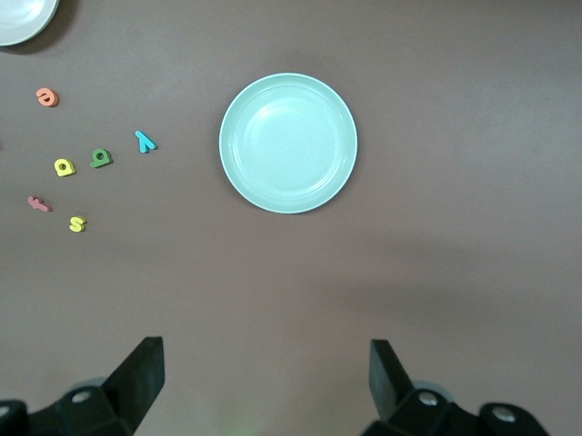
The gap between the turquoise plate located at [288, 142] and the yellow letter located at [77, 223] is 25 centimetres.
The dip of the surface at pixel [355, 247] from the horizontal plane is 0 degrees.
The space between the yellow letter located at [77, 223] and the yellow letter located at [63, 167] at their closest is 6 centimetres.
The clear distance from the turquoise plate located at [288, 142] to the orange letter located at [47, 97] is 25 centimetres.
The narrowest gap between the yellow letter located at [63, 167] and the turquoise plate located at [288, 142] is 23 centimetres.
